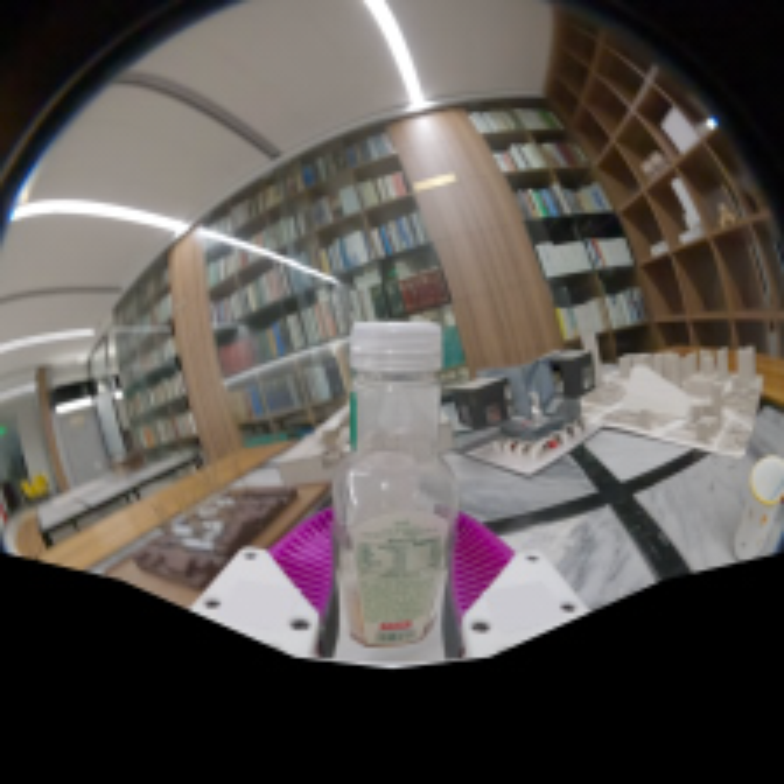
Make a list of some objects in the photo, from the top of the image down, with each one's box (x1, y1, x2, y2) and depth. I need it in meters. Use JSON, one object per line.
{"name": "wooden bookshelf", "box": [466, 84, 651, 360], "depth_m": 1.892}
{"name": "wooden bookshelf", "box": [206, 126, 455, 434], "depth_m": 2.566}
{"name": "book", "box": [340, 186, 360, 217], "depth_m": 2.233}
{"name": "wooden bookshelf", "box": [108, 256, 200, 455], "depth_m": 3.097}
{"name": "white architectural model", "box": [469, 420, 598, 476], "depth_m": 0.688}

